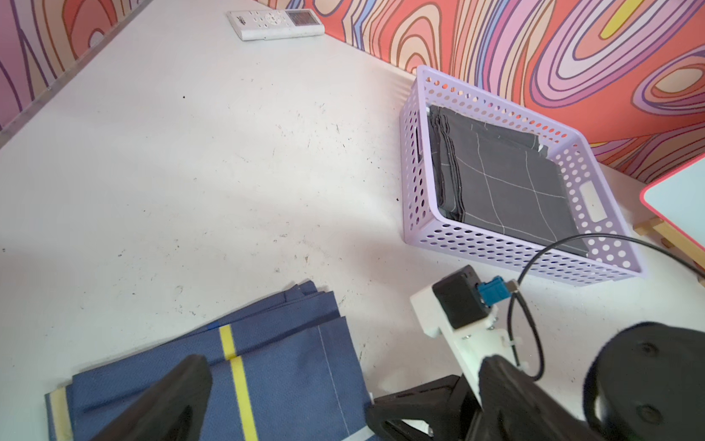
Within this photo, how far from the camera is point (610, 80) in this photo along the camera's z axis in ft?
1.86

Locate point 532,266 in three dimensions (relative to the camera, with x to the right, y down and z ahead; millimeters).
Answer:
(245, 58, 400)

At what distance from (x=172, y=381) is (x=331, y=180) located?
1.018 ft

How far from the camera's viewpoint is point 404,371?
304mm

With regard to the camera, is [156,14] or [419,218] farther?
[156,14]

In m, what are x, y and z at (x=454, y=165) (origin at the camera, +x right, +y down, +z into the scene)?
(0.134, -0.069, 0.381)

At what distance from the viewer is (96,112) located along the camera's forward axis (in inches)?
11.87

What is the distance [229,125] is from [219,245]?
15.5 cm

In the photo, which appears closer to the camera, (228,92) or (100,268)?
(100,268)

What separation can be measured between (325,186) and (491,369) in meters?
0.30

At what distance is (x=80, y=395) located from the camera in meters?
0.21

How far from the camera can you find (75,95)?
0.30 meters

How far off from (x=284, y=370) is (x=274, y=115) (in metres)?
0.30

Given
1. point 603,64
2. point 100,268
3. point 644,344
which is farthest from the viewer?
point 603,64

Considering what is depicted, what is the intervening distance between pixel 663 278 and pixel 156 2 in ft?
3.19

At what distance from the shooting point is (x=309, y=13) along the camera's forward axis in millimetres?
496

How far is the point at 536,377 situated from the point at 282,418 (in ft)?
0.94

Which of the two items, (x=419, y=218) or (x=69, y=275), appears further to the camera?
(x=419, y=218)

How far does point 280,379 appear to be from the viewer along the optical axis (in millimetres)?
256

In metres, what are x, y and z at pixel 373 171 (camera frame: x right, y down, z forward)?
(0.030, -0.067, 0.411)

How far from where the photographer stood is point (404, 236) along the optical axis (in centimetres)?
37.3

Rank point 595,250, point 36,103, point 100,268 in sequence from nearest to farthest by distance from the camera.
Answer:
point 100,268 → point 36,103 → point 595,250

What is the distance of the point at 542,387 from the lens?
35.6 centimetres
